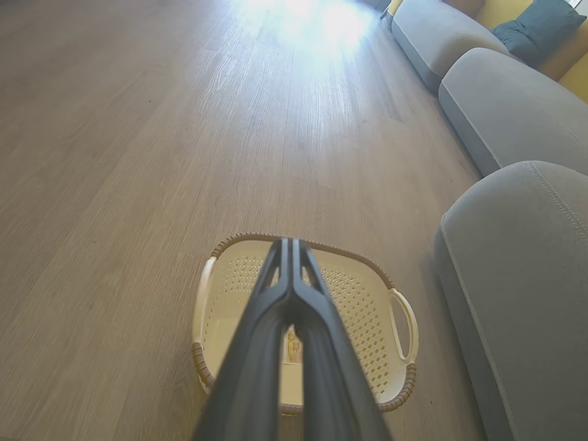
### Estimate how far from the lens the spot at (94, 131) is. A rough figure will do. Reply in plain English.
It's about 69 centimetres away.

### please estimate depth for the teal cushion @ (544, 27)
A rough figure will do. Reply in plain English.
The camera is 145 centimetres from the teal cushion @ (544, 27).

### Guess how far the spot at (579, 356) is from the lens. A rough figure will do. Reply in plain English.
Depth: 37 centimetres.

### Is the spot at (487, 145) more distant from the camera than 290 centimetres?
Nope.

